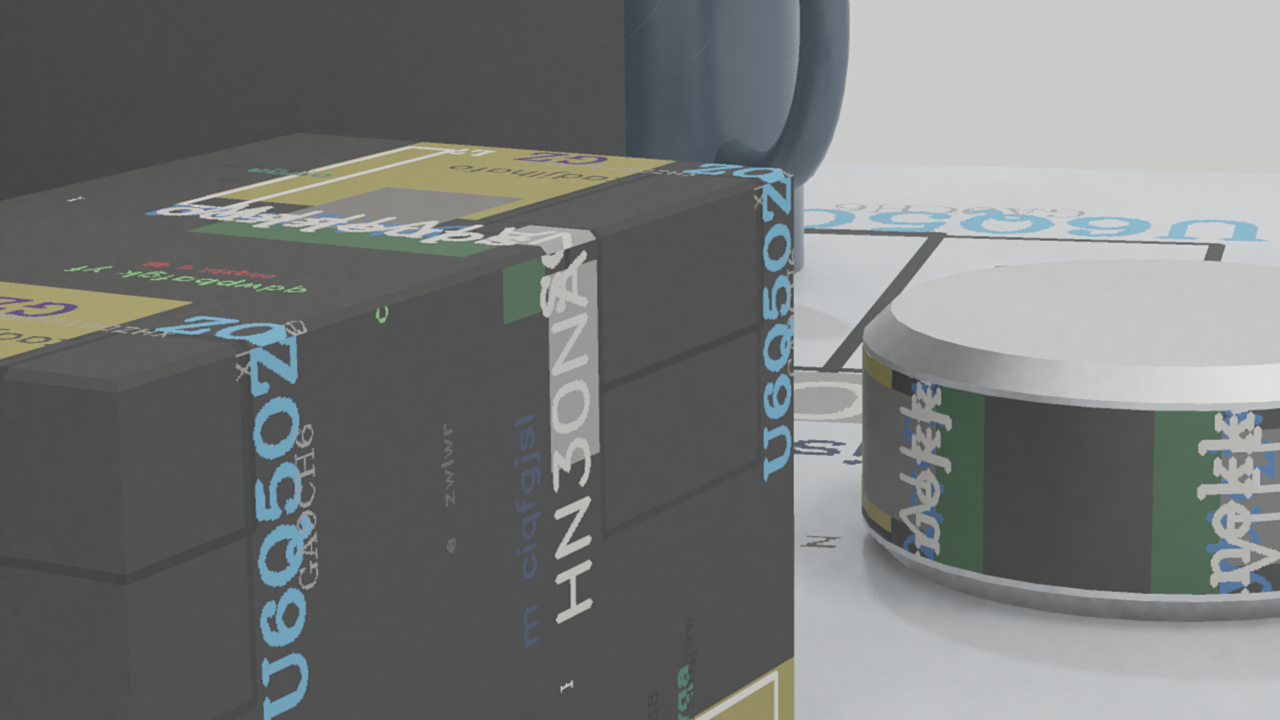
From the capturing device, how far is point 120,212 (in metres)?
0.334

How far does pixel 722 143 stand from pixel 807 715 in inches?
10.73

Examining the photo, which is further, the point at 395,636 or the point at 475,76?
the point at 475,76

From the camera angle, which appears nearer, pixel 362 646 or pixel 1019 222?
pixel 362 646

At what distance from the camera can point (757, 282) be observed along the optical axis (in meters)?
0.352

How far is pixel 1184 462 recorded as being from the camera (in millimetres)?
422

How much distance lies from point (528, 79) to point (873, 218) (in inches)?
7.27

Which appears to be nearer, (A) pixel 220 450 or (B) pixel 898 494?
(A) pixel 220 450

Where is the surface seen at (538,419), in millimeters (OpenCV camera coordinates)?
(-10, 6, 313)

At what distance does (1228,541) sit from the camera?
1.391ft

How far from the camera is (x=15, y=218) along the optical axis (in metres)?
0.331

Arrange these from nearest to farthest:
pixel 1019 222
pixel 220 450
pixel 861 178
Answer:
pixel 220 450 → pixel 1019 222 → pixel 861 178

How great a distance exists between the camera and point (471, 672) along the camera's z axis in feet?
1.006

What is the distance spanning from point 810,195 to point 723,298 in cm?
42.9

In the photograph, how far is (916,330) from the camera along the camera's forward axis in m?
0.448

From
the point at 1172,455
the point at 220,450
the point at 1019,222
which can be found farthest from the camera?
the point at 1019,222

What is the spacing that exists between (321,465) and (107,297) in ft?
0.086

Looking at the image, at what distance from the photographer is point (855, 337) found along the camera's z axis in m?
0.612

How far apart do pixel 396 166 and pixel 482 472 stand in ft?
0.218

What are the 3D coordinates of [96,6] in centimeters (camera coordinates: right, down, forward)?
(-7.4, -4.8, 43.7)

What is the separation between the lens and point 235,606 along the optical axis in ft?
0.892

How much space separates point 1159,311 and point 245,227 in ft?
0.579

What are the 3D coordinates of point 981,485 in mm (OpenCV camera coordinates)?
(46, 17, 434)
